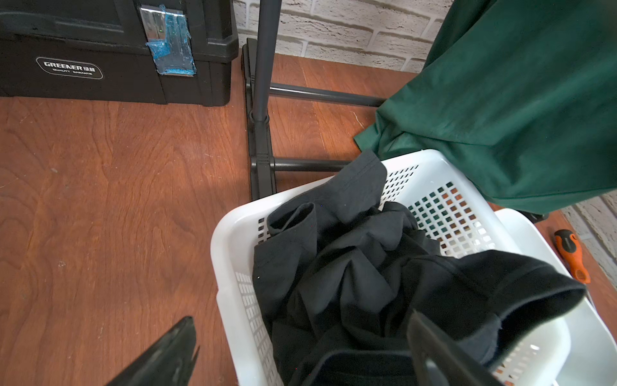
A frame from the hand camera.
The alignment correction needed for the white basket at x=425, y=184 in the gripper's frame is 19.2 centimetres right and 4.6 centimetres down.
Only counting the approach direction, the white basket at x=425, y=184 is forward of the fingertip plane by 25.2 centimetres.
